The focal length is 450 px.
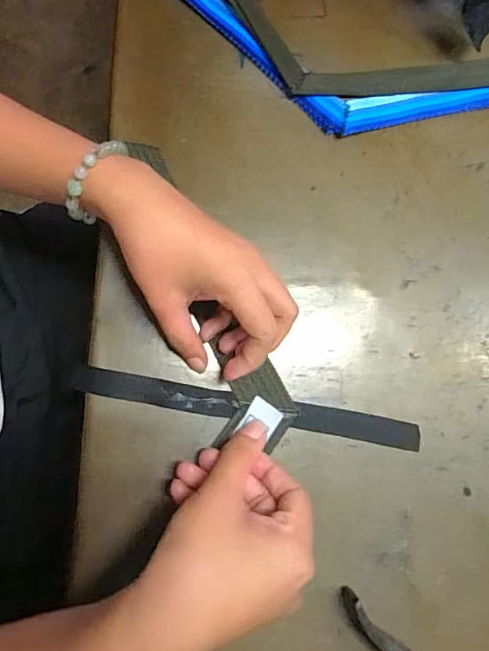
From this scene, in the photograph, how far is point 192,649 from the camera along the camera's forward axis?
0.225 metres

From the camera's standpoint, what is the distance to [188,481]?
0.915 ft

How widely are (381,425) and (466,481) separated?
5.9 cm

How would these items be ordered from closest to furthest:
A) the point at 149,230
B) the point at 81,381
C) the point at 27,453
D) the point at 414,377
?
the point at 149,230 → the point at 81,381 → the point at 414,377 → the point at 27,453

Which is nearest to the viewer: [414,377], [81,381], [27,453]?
[81,381]

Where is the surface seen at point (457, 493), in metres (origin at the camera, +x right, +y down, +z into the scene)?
(0.126, 0.097, 0.324)

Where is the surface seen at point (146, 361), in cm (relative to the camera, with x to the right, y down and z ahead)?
(-6.6, 2.1, 30.2)

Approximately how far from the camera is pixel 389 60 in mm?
352

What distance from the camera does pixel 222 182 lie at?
12.70 inches

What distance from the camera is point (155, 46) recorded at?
0.327 metres

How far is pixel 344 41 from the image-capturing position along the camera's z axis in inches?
13.75

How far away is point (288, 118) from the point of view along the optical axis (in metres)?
0.338

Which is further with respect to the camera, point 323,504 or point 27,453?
point 27,453

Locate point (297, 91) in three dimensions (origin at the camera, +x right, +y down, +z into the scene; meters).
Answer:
(0.041, -0.185, 0.335)

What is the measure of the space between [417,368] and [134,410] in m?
0.189

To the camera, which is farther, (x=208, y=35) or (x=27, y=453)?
(x=27, y=453)

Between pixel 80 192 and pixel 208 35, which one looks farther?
pixel 208 35

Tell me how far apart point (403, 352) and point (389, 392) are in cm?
2.9

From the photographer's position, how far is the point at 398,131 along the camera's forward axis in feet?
1.141

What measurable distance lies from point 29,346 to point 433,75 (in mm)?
408

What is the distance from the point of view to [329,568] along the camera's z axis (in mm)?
307

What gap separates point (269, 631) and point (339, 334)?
17.6 centimetres

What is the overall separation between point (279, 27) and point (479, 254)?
234 mm
